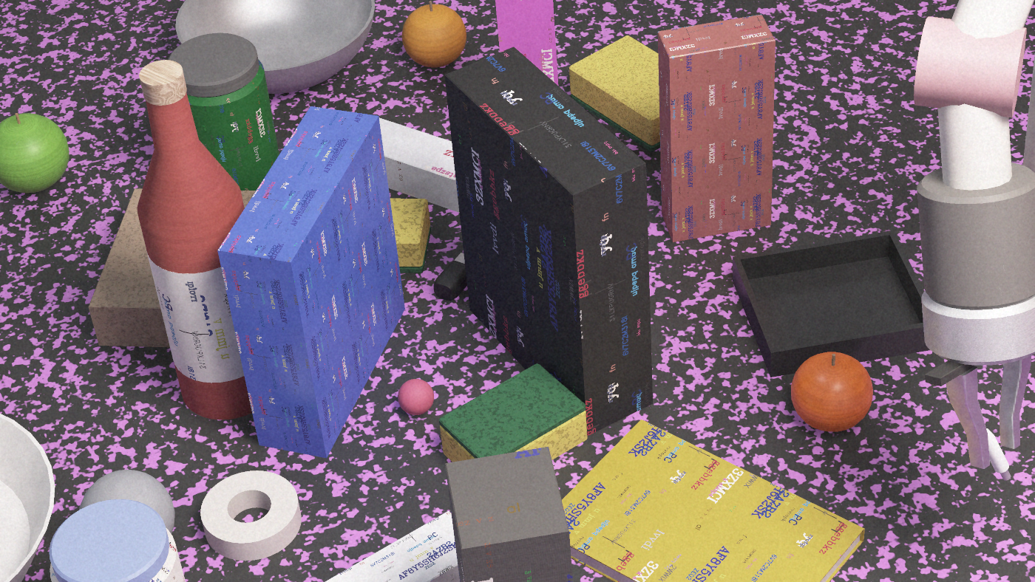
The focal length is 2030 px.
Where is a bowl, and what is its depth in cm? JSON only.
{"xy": [286, 34], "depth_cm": 195.1}
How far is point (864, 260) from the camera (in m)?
1.655
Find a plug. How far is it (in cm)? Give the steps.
Location: (452, 280)
Edge pixels: (438, 296), (464, 267)
Span in the image = √((464 - 438)² + (296 - 267)²) = 39 px
Real span ≈ 3.2 cm
Distance from the camera = focal length · real span / span in the image = 2030 · 3.2 / 39 = 166.6 cm
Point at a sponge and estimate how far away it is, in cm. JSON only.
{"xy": [621, 89], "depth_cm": 179.5}
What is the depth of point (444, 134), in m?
1.825
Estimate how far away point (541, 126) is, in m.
1.434
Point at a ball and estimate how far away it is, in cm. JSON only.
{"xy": [415, 396], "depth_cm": 154.0}
